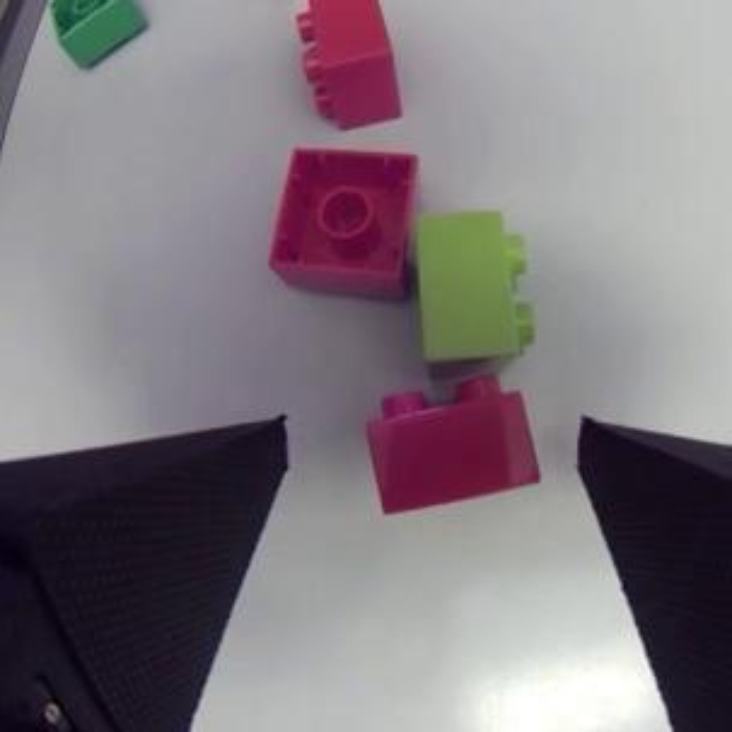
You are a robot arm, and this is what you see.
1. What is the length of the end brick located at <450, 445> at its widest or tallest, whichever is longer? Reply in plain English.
Looks like 3.2 centimetres.
